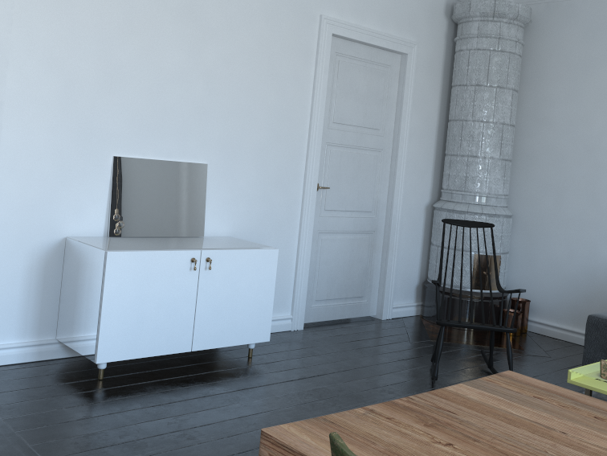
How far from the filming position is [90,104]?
4.32 m

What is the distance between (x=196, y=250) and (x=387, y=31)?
2.78m

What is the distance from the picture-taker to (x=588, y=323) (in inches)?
188

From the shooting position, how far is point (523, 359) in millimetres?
5392

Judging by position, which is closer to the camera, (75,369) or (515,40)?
(75,369)

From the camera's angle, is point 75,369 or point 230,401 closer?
point 230,401

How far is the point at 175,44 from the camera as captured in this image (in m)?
4.63

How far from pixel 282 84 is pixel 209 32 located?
0.73m

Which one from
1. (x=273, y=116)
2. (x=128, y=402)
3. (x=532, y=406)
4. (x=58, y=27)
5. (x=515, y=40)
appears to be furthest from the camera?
(x=515, y=40)

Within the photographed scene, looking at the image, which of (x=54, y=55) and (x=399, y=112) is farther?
(x=399, y=112)

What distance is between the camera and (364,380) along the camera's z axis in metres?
4.51

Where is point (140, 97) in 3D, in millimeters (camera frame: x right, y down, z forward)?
(-1042, -836, 4526)

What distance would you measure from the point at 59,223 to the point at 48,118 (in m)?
0.62

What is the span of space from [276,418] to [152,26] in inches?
99.8

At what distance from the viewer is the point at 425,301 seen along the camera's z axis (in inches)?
255

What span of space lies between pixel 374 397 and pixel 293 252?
5.38 ft

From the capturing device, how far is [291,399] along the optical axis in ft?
13.3

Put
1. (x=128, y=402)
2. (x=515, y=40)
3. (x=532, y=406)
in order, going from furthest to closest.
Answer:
(x=515, y=40)
(x=128, y=402)
(x=532, y=406)

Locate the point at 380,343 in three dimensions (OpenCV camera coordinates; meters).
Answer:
(0.59, 0.87, 5.49)

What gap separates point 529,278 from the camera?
639cm

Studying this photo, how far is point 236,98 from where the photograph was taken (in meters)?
5.00

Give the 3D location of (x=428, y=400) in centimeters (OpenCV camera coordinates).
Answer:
(34, 47, 197)

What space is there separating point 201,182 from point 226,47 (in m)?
0.96
